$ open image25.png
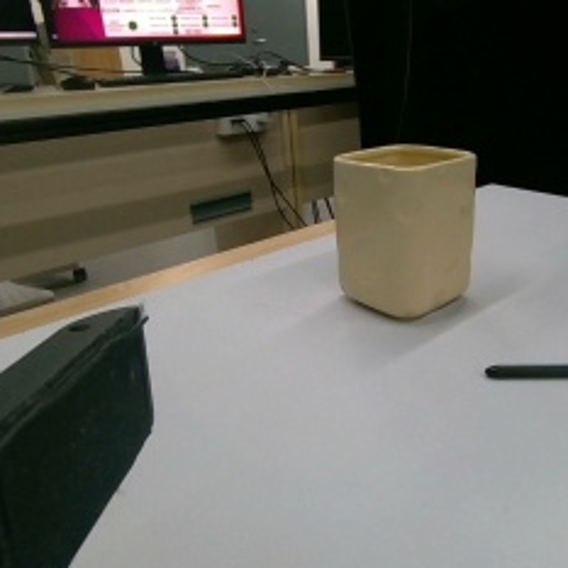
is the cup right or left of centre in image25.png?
right
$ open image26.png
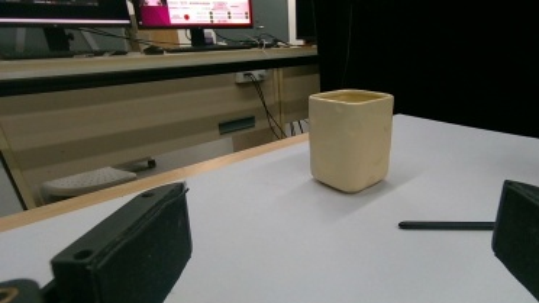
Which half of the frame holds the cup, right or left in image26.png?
right
